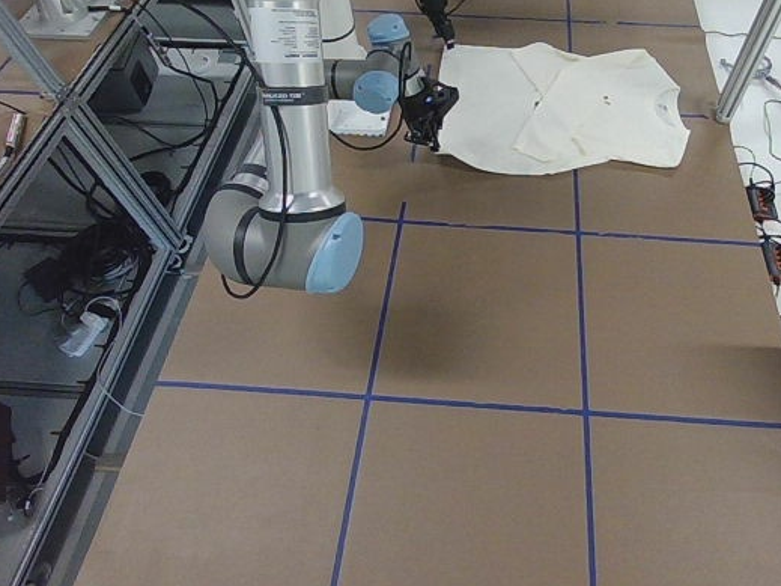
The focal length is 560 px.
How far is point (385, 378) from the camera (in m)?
1.04
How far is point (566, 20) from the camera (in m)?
1.70
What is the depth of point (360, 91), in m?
0.99
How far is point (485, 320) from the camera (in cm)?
111.4
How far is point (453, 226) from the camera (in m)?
1.25
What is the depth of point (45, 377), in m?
1.79
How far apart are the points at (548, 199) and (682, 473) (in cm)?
63.1
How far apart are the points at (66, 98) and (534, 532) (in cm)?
163.8
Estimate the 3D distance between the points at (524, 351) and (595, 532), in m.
0.33
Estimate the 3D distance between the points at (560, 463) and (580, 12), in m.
1.34
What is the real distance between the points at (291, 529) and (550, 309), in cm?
60.1
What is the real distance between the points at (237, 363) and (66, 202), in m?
1.67
